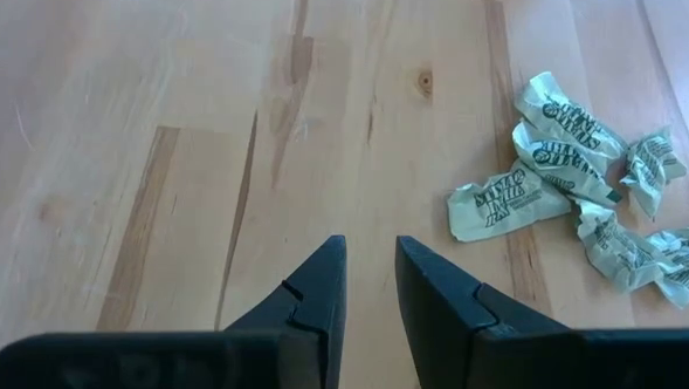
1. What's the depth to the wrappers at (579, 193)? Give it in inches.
7 inches
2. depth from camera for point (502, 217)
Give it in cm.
17 centimeters
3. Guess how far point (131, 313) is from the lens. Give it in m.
0.15 meters
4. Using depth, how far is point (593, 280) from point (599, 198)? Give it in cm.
4 centimeters
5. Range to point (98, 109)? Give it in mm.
176 millimeters
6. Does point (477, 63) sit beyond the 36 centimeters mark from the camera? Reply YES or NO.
NO
